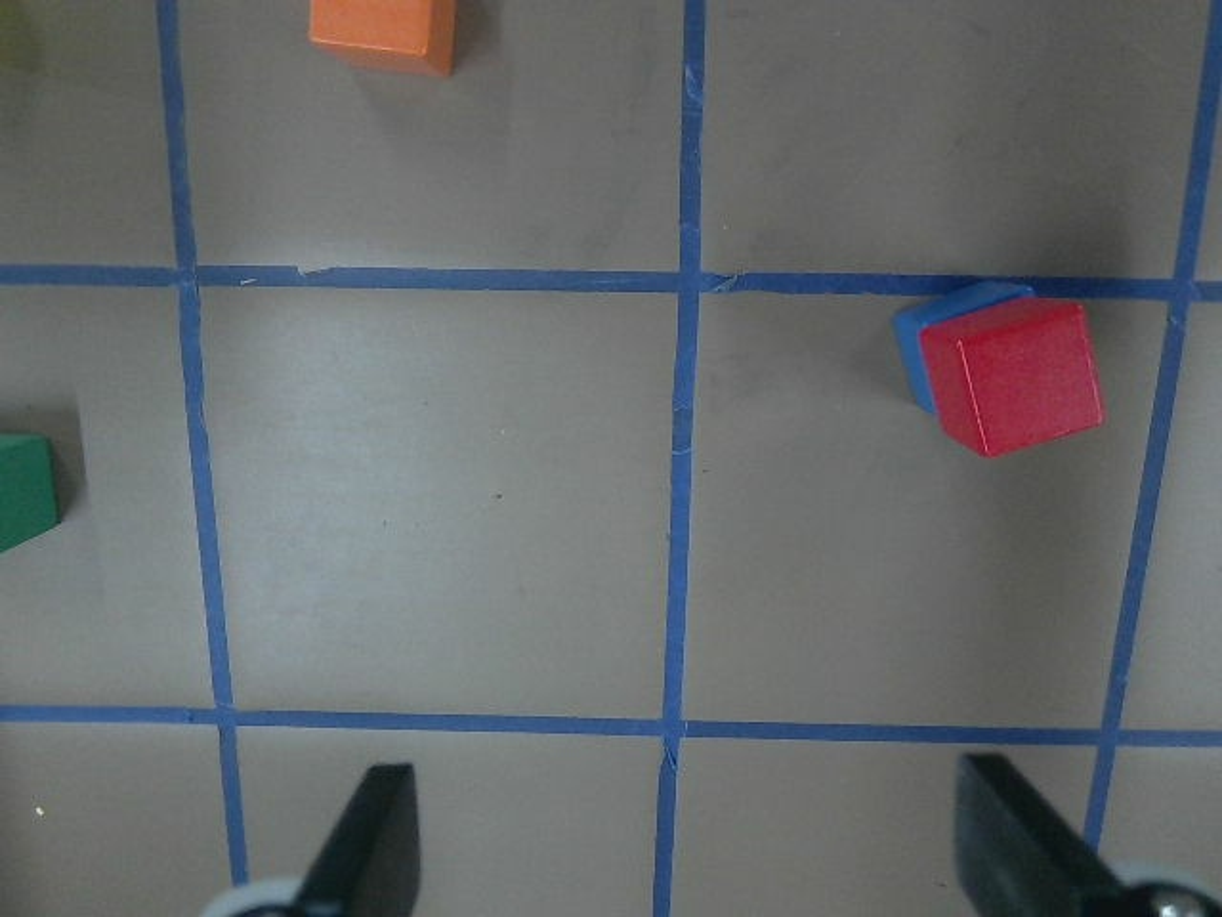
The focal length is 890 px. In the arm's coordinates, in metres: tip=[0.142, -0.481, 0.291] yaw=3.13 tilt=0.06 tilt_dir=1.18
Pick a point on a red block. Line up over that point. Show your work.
Red block: pixel (1012, 363)
Spot straight below the gripper: (651, 476)
Offset right in the picture ≈ 0.138 m
Offset up in the picture ≈ 0.060 m
Picture right, in the arm's axes = (cos(yaw), sin(yaw)) = (cos(3.13), sin(3.13)) = (-1.000, 0.012)
Picture up, in the arm's axes = (-sin(yaw), cos(yaw)) = (-0.012, -1.000)
Move = offset right × picture right + offset up × picture up = 0.138 × (-1.000, 0.012) + 0.060 × (-0.012, -1.000) = (-0.139, -0.058) m
New position = tip + move = (0.142, -0.481) + (-0.139, -0.058) = (0.003, -0.539) m
Distance to move = √((-0.139)² + (-0.058)²) = 0.151 m
Already lined up (within 0.02 m)? 0.151 ≥ 0.02, so no
